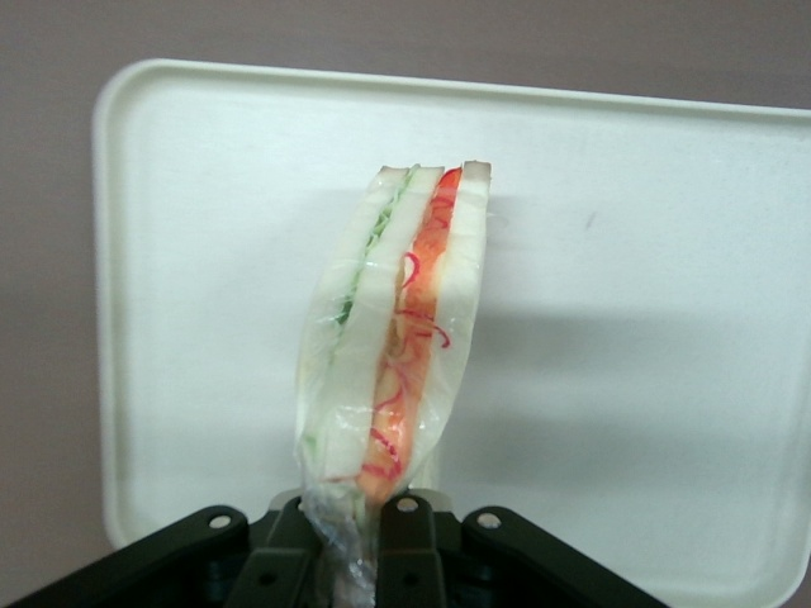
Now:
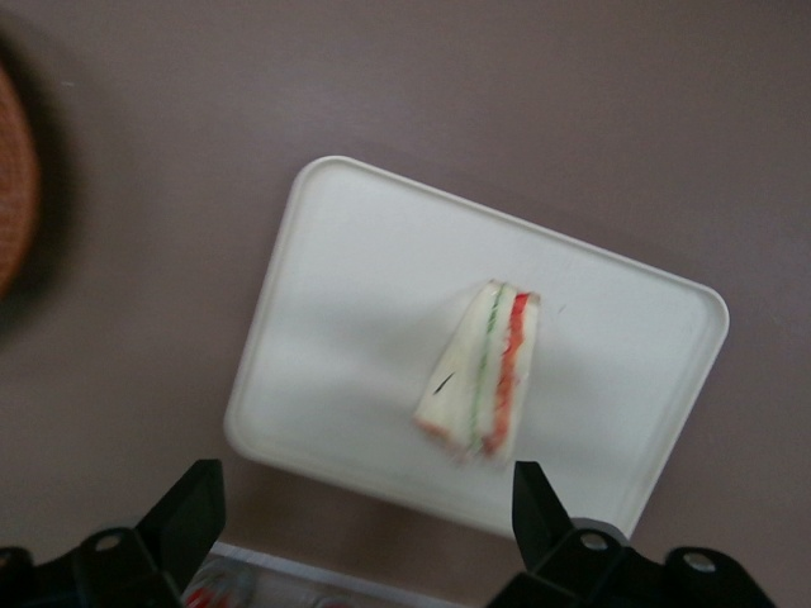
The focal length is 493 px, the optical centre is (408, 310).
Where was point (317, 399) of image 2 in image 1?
[237, 459]
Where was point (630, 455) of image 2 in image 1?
[768, 437]
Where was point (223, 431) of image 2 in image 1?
[116, 536]
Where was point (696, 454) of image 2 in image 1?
out of view
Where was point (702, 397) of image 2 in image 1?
out of view
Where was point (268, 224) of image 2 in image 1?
[87, 205]
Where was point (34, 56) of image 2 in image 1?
out of view
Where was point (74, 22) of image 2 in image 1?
out of view
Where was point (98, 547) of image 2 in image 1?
on the gripper
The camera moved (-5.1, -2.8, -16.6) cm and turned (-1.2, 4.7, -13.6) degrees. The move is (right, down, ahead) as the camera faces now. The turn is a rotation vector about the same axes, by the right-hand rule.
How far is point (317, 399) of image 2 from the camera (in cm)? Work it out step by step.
Match in image 1: (237, 459)
Lens distortion: small
With the camera's turn undone = (237, 459) rotated by (1.2, -4.7, 13.6) degrees = (161, 402)
Shift in x = 161 - 317 = -156 px
Pixels from centre = 161 - 408 = -247 px
Depth = (focal length * move right - pixels from centre * move ahead) / shift = (493 * (-5.1) - (-247) * (-16.6)) / (-156) = (-2514.3 - 4100.2) / (-156) = -6614.5 / (-156) = 42.4 cm
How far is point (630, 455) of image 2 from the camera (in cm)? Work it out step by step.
Match in image 1: (768, 437)
Lens distortion: small
With the camera's turn undone = (768, 437) rotated by (1.2, -4.7, 13.6) degrees = (672, 492)
Shift in x = 672 - 630 = 42 px
Pixels from centre = 672 - 408 = 264 px
Depth = (focal length * move right - pixels from centre * move ahead) / shift = (493 * (-5.1) - 264 * (-16.6)) / 42 = (-2514.3 - (-4382.4)) / 42 = 1868.1 / 42 = 44.5 cm
